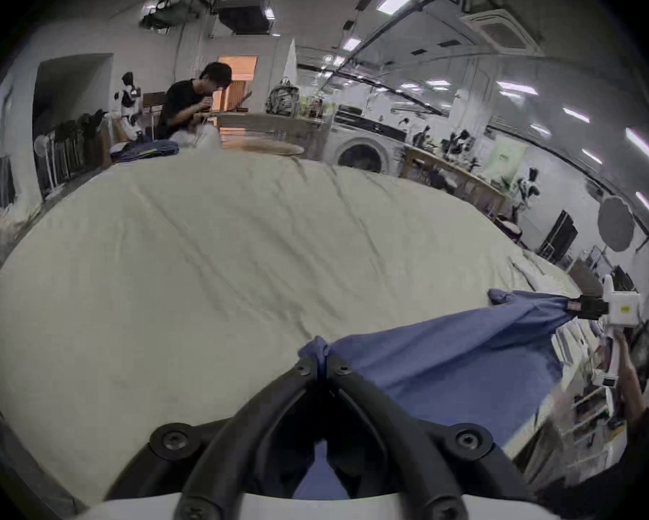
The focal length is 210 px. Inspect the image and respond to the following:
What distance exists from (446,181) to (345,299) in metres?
4.739

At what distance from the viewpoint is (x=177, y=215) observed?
0.332 meters

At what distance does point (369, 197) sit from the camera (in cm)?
63.4

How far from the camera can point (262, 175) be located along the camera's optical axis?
0.580 meters

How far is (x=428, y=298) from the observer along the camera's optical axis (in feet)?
1.110

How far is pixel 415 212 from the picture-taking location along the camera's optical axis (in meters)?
0.642

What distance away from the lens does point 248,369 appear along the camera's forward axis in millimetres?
184

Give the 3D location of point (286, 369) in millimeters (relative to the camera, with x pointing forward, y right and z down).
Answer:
(196, -39, 116)

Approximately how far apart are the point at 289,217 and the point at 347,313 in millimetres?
241

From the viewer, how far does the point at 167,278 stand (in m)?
0.230

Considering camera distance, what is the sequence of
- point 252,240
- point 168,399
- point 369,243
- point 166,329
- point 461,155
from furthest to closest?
point 461,155, point 369,243, point 252,240, point 166,329, point 168,399

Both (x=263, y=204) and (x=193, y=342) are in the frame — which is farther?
(x=263, y=204)

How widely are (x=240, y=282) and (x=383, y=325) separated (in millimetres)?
207

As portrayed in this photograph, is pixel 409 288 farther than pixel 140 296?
Yes

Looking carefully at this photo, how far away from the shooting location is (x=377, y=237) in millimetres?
446

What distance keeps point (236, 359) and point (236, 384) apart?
2.9cm

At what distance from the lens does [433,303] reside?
330mm

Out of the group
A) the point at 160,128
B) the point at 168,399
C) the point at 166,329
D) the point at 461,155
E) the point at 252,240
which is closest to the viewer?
the point at 168,399

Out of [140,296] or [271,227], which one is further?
[271,227]

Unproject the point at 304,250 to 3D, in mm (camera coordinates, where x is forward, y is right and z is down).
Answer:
(349, -33, -16)

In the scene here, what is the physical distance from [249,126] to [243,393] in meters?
1.662

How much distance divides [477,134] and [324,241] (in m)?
7.722

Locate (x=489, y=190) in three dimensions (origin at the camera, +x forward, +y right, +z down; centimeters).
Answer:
(169.0, 179.7, -76.2)
